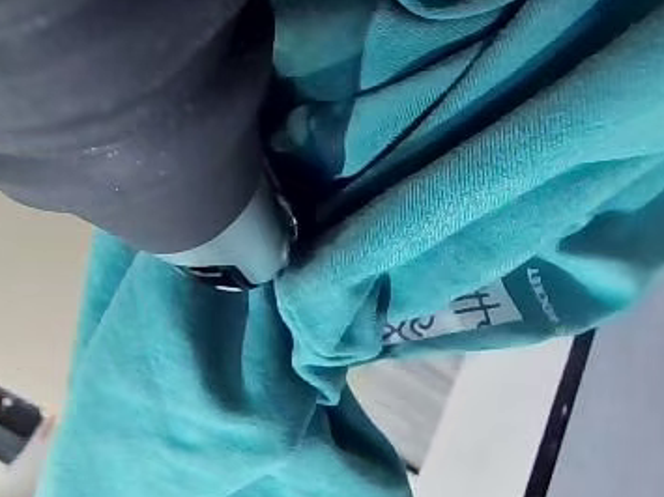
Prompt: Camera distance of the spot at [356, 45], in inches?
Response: 3.9 inches

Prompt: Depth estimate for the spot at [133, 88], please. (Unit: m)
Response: 0.061 metres

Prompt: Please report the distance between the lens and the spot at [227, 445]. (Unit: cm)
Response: 10.6 centimetres

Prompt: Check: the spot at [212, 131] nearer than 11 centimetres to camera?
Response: yes

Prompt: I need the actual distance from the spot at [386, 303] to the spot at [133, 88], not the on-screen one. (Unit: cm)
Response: 6.6 centimetres

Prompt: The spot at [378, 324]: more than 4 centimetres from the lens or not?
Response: yes

